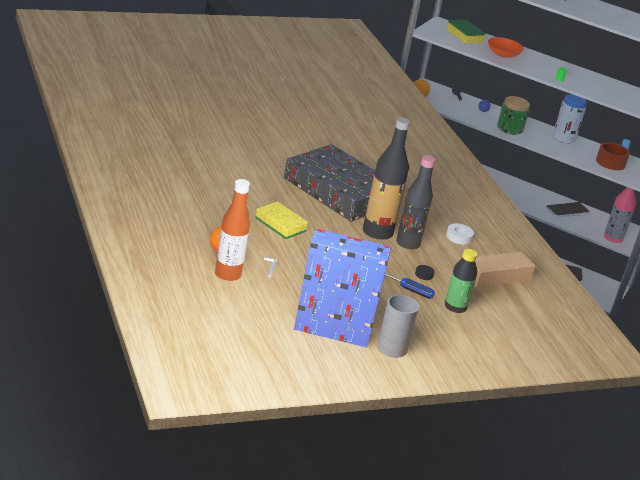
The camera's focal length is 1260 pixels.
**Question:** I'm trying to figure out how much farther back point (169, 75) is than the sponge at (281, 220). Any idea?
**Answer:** With the sponge at (281, 220) set to zero depth, point (169, 75) sits at 0.62 meters.

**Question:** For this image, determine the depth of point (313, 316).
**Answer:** The depth at point (313, 316) is 2.62 meters.

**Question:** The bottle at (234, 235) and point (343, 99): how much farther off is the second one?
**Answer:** Along the optical axis, point (343, 99) is offset behind the bottle at (234, 235) by 0.94 meters.

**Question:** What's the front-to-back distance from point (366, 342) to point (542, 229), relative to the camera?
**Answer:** Relative to point (366, 342), point (542, 229) is further back by 1.85 meters.

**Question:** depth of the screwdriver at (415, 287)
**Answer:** In this image, the depth of the screwdriver at (415, 287) is roughly 2.83 meters.

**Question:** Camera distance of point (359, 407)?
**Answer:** The depth at point (359, 407) is 2.49 meters.

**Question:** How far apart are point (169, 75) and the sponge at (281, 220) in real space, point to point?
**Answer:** In the real scene, point (169, 75) and the sponge at (281, 220) are separated by 0.82 meters, point to point.

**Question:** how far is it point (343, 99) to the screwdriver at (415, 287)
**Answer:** A string stretched from point (343, 99) to the screwdriver at (415, 287) would measure 0.97 meters.

